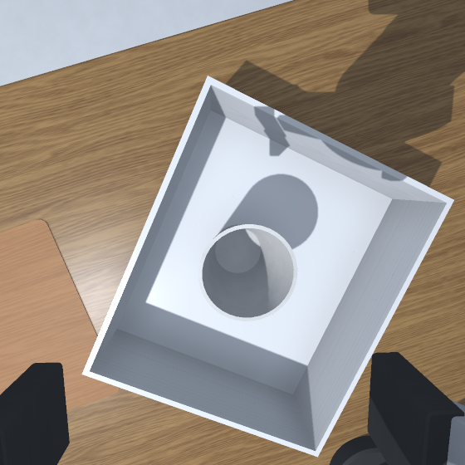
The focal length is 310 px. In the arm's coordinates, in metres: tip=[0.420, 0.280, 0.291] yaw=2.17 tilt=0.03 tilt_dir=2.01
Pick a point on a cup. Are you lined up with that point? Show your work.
Cup: at (247, 272)
Going straight down, the gripper lands at: (212, 252)
Gap right in the picture ~ 0.036 m
Gap up in the picture ~ -0.025 m
Picture right, in the arm's axes = (cos(yaw), sin(yaw)) = (cos(2.17), sin(2.17)) = (-0.564, 0.826)
Picture up, in the arm's axes = (-sin(yaw), cos(yaw)) = (-0.826, -0.564)
Move = gap right * picture right + gap up * picture up = 0.036 * (-0.564, 0.826) + (-0.025) * (-0.826, -0.564) = (0.000, 0.044) m
Target = tip + move = (0.420, 0.280) + (0.000, 0.044) = (0.420, 0.324) m
Length of the move = sqrt(0.000**2 + 0.044**2) = 0.044 m
Lined up (within 0.02 m)? 0.044 >= 0.02, so no
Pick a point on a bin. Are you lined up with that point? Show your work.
Bin: at (334, 301)
Going straight down, the gripper lands at: (212, 252)
Gap right in the picture ~ 0.132 m
Gap up in the picture ~ -0.061 m
Picture right, in the arm's axes = (cos(yaw), sin(yaw)) = (cos(2.17), sin(2.17)) = (-0.564, 0.826)
Picture up, in the arm's axes = (-sin(yaw), cos(yaw)) = (-0.826, -0.564)
Move = gap right * picture right + gap up * picture up = 0.132 * (-0.564, 0.826) + (-0.061) * (-0.826, -0.564) = (-0.024, 0.143) m
Target = tip + move = (0.420, 0.280) + (-0.024, 0.143) = (0.396, 0.423) m
Length of the move = sqrt((-0.024)**2 + 0.143**2) = 0.145 m
Lined up (within 0.02 m)? 0.145 >= 0.02, so no
